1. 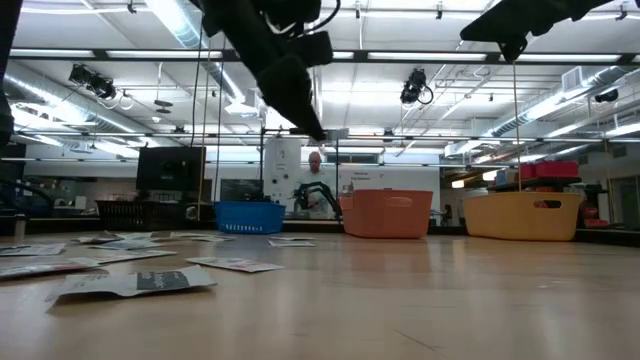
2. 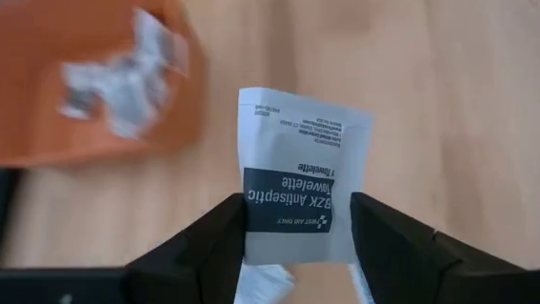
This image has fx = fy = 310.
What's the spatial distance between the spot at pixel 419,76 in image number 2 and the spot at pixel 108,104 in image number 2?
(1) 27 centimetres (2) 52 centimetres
1
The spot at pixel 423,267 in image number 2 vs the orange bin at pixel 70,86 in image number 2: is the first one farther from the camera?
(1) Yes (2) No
2
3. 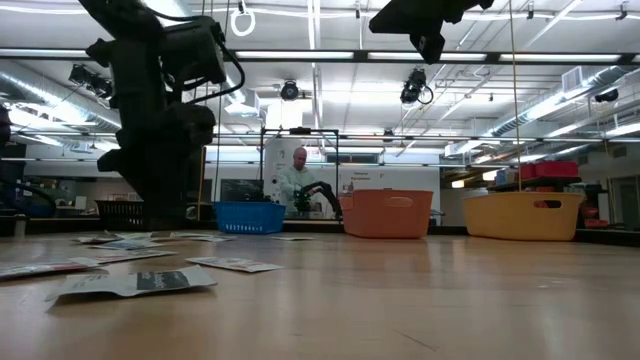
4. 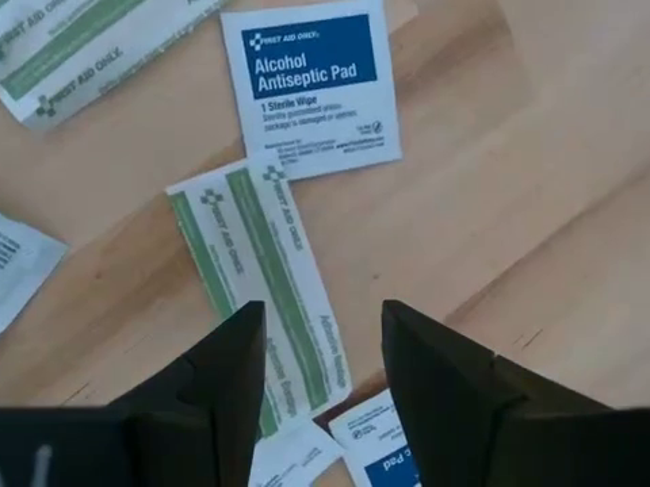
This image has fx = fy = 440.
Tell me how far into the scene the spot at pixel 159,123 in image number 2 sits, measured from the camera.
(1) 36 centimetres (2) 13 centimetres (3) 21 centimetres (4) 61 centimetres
3
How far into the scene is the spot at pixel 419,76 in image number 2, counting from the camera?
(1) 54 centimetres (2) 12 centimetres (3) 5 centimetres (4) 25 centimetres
4
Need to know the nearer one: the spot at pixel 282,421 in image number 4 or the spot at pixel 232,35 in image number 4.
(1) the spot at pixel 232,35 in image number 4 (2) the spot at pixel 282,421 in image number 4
1
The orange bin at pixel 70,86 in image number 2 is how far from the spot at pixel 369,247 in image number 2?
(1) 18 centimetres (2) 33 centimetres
2
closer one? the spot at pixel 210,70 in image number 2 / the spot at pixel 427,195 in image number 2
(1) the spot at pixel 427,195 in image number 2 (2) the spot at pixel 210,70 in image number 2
1
